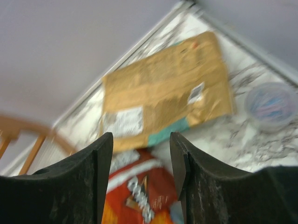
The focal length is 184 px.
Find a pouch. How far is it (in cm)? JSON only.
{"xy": [162, 98], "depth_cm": 34.8}
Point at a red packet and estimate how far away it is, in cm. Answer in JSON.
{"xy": [140, 195], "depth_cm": 23.5}
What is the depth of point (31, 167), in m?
0.521
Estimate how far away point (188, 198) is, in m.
0.088
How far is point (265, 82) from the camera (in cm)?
29.3
